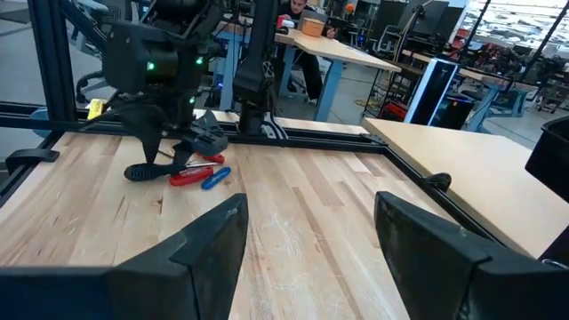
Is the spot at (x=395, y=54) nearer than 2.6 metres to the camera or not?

No

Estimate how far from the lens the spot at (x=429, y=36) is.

Approx. 3.52 metres

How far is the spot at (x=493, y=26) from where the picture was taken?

Approx. 3.37 metres

